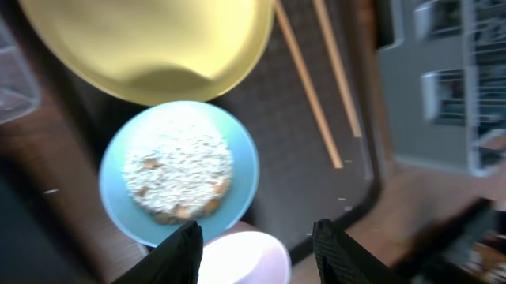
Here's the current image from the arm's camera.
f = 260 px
From the wrist camera, does the light blue bowl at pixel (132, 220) show up left or right of the gripper?
Left.
Tool tip moves 110 millimetres along its heading. Still short of the light blue bowl afterwards? Return a boolean.
False
